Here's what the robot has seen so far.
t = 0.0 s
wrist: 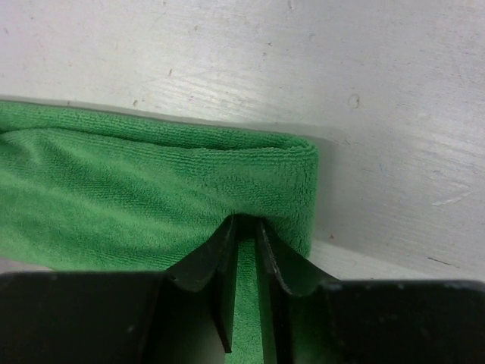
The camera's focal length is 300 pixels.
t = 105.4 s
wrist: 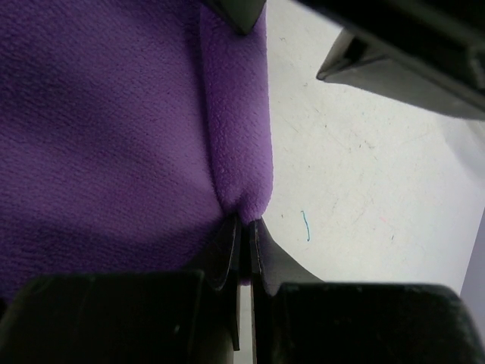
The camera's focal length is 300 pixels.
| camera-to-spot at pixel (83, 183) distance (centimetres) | 10.4 |
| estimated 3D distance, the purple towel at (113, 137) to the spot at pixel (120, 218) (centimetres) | 3.1 |
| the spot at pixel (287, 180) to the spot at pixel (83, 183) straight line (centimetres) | 11.2 |
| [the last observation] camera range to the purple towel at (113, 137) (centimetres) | 10.9 |
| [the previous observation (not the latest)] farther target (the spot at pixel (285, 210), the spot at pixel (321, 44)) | spot at pixel (285, 210) |
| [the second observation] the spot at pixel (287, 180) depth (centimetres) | 18.1 |
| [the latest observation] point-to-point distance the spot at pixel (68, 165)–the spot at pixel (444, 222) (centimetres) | 42.3 |
